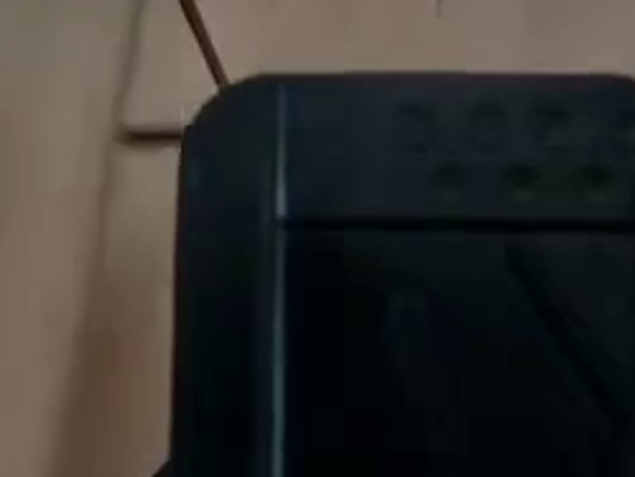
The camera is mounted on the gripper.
camera depth of the point at column 511, row 299 = 2.4 inches
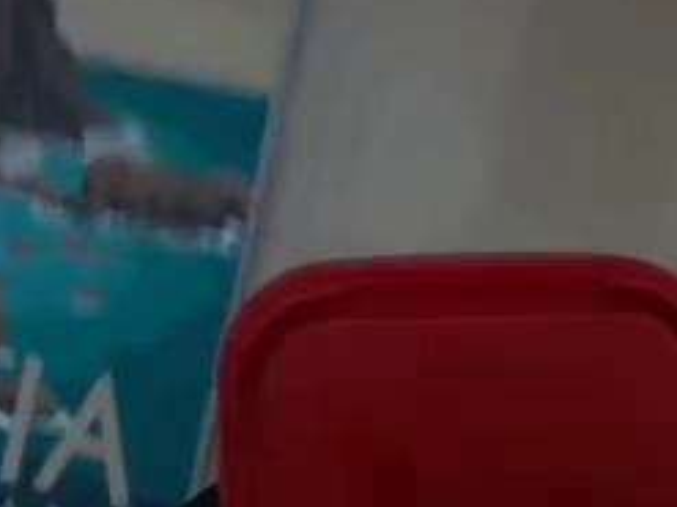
camera depth of the point at column 50, row 91 = 8.1 inches
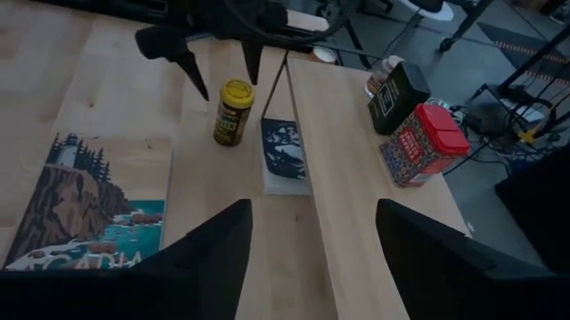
camera depth of the point at column 329, row 201 = 12.2 inches
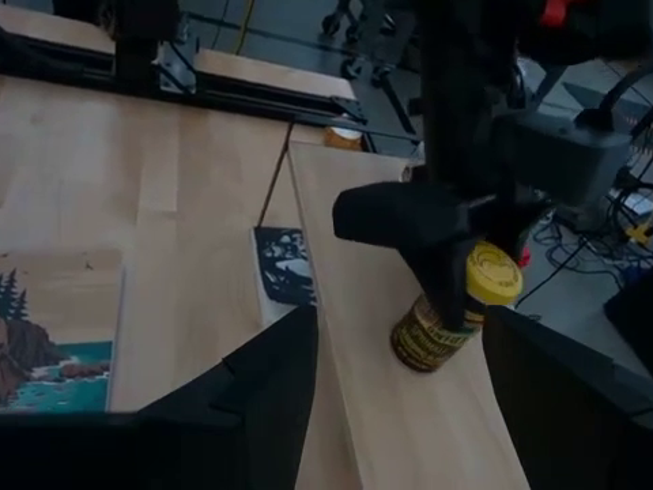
camera depth of the point at column 335, row 411 = 18.0 inches
